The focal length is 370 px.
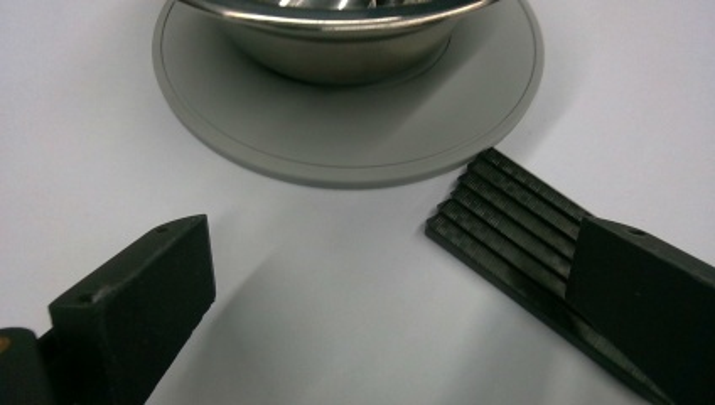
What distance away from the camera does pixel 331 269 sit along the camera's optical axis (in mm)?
107

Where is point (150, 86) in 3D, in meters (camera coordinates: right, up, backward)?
(-0.080, 0.045, -0.140)

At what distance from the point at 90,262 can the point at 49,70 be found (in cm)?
9.0

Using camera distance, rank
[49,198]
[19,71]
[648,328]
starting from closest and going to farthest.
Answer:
[648,328], [49,198], [19,71]

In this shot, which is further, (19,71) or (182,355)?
(19,71)

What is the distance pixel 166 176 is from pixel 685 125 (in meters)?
0.188

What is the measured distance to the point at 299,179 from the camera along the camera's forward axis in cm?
11.8

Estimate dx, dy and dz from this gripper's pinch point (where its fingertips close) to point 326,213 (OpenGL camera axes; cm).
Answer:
(-1.9, 0.4, -0.2)

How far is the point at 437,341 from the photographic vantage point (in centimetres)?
9.9

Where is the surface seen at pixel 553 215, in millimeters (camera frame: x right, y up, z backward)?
(61, -4, -113)

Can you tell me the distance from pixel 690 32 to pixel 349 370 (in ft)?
0.665

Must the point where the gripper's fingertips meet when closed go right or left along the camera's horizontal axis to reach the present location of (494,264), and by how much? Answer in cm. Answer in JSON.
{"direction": "right", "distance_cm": 3.0}

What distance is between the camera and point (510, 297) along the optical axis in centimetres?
10.5

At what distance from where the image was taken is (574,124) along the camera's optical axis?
0.135 m

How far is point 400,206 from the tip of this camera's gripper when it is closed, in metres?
0.008

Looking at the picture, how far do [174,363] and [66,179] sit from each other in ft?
0.242

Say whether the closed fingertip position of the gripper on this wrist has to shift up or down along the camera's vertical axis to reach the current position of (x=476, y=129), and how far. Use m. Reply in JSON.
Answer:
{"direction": "up", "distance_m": 0.033}

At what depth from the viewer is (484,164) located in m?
0.121

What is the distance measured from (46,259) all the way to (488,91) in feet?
0.507

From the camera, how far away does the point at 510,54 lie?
0.476 feet

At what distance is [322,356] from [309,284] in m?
0.020

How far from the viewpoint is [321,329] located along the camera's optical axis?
3.91 inches

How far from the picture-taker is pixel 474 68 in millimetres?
141

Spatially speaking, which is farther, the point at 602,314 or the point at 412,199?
the point at 412,199

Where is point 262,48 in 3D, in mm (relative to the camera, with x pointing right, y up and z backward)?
(-30, 48, -113)

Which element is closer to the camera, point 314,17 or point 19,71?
point 314,17

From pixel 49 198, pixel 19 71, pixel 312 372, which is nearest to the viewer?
pixel 312 372
